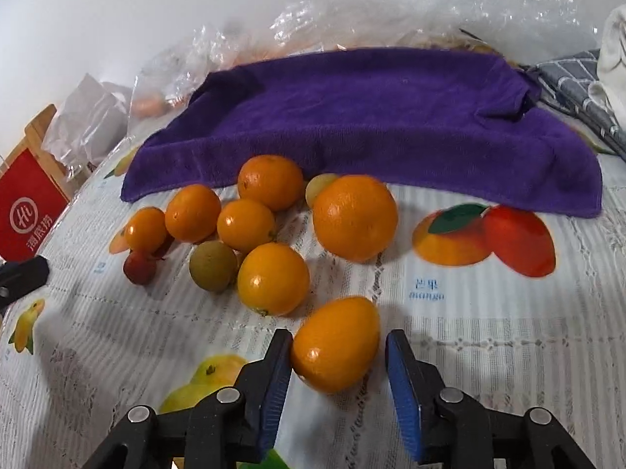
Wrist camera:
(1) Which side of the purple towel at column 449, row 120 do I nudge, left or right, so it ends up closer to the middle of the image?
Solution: Right.
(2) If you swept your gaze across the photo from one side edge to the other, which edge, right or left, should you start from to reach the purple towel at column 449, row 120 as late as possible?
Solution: Left.
